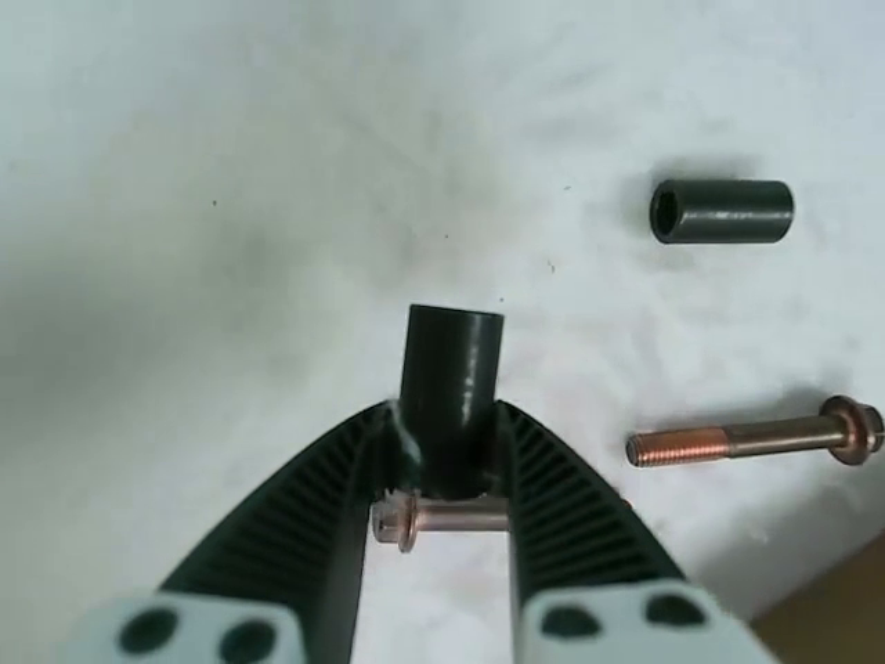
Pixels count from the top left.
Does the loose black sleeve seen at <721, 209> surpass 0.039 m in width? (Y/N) N
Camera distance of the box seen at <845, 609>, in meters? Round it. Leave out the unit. 0.18
